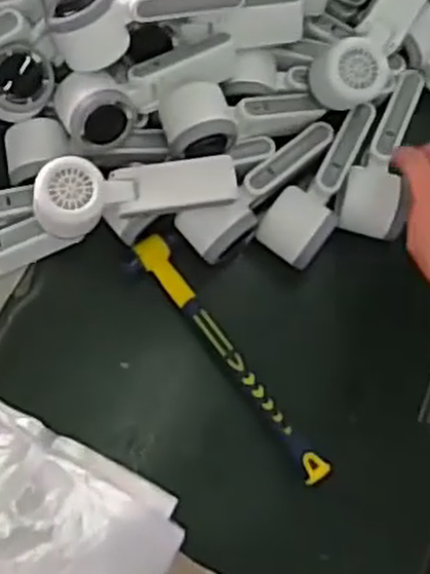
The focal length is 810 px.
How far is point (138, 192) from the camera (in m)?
0.646
